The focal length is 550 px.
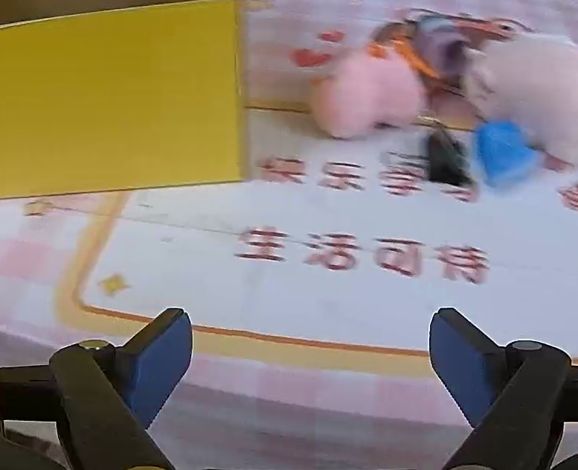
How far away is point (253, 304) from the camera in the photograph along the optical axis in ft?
0.879

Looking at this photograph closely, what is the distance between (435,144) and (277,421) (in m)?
0.202

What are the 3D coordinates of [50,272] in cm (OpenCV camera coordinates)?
(-12.6, 2.2, 27.6)

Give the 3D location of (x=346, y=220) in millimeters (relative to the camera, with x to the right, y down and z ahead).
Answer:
(32, -8, 310)

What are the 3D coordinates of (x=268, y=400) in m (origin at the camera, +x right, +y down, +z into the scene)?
(-0.009, 0.071, 0.233)

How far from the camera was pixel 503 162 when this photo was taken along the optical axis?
0.326m

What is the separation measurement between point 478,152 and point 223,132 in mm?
166

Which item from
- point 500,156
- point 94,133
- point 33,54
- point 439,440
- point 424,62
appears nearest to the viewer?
point 439,440

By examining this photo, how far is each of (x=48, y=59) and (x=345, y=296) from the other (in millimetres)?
190

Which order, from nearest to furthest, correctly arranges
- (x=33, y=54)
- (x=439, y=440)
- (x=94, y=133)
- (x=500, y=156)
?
(x=439, y=440) < (x=33, y=54) < (x=94, y=133) < (x=500, y=156)

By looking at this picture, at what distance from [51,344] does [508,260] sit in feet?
0.788

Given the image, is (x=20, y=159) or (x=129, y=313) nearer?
(x=129, y=313)

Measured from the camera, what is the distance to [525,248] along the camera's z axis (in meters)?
0.295

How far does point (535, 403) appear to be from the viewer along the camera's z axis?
0.073 meters

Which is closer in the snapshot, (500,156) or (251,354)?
(251,354)

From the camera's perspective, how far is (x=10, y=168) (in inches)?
11.68

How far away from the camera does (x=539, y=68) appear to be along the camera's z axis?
322 mm

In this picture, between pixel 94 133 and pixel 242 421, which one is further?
pixel 94 133

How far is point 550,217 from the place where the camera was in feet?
1.027

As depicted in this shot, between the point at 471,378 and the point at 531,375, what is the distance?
0.023 m

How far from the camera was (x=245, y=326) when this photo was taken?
259 millimetres

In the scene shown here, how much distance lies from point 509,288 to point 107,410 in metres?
0.245

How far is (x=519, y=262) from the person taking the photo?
0.288 meters
